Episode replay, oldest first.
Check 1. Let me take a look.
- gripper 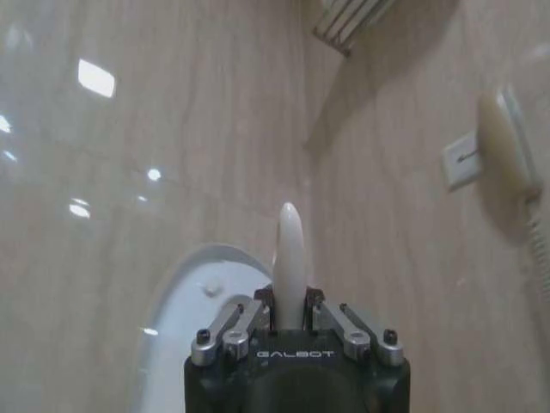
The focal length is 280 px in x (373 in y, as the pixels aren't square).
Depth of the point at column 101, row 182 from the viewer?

roughly 0.720 metres

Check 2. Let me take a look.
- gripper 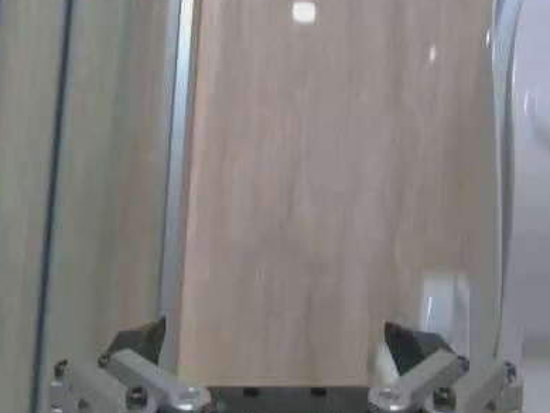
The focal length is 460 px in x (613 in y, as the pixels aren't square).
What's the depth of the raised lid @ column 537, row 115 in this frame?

roughly 0.428 metres

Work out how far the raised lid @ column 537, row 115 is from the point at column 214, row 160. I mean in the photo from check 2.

roughly 0.514 metres

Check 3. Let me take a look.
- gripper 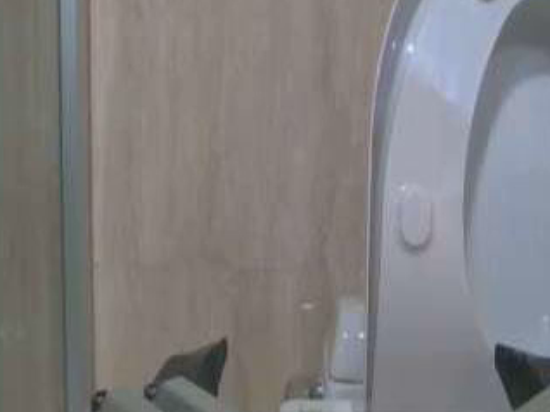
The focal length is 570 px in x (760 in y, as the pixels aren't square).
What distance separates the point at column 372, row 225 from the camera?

roughly 0.524 metres

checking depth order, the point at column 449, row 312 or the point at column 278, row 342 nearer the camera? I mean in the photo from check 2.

the point at column 449, row 312

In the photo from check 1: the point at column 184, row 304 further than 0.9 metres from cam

no

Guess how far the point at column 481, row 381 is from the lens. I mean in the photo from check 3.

roughly 0.509 metres

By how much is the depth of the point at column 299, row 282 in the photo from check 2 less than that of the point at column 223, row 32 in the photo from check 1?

0.358 metres

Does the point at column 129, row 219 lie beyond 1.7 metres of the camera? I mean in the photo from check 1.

no

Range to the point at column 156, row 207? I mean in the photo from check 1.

roughly 0.785 metres

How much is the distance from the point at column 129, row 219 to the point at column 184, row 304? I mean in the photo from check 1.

roughly 0.370 metres

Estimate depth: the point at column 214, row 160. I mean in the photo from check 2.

roughly 0.804 metres

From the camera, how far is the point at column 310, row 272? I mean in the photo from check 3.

roughly 0.868 metres

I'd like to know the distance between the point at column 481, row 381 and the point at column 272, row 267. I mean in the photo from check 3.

roughly 0.415 metres

